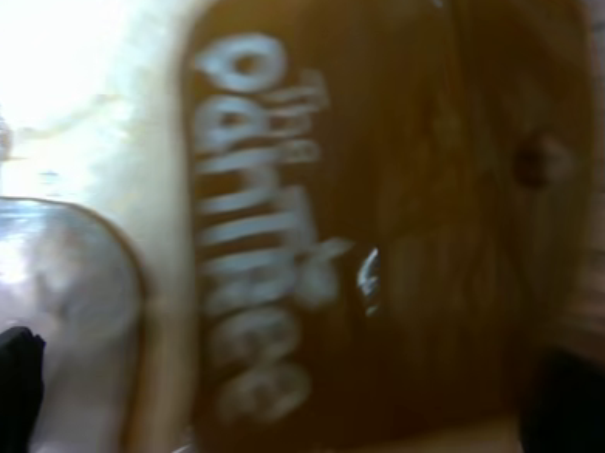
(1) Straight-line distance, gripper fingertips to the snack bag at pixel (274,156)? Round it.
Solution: about 4cm
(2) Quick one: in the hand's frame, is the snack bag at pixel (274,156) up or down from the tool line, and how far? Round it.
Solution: up: 4cm
